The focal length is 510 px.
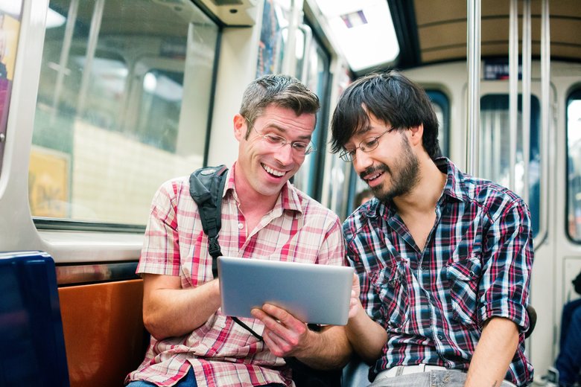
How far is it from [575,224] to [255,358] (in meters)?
3.89

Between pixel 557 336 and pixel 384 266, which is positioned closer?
pixel 384 266

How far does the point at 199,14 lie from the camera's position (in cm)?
260

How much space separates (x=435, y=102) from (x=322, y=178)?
1.53m

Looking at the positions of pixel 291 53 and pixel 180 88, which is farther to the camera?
pixel 291 53

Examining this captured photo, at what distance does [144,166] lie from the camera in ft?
7.59

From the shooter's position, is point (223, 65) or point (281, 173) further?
point (223, 65)

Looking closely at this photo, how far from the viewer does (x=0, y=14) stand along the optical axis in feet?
4.08

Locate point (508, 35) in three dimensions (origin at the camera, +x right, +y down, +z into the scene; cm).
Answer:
(188, -136, 438)

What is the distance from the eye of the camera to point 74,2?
171cm

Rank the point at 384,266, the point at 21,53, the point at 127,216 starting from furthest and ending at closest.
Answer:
1. the point at 127,216
2. the point at 384,266
3. the point at 21,53

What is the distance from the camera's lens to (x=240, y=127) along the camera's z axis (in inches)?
75.9

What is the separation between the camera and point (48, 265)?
1.28 m

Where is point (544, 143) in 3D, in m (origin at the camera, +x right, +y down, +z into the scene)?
(1.62, -0.32, 3.25)

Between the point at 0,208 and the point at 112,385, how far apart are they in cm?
77

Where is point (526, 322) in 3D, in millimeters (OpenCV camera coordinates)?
(712, 390, 1534)

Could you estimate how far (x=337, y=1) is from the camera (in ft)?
12.6

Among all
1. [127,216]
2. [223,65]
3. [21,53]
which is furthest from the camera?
[223,65]

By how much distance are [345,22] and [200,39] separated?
186cm

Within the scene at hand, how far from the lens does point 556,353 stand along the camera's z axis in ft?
13.6

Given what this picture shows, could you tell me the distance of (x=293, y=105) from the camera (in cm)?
180

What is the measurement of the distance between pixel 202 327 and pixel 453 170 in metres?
1.02

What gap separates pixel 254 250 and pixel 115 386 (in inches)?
26.0
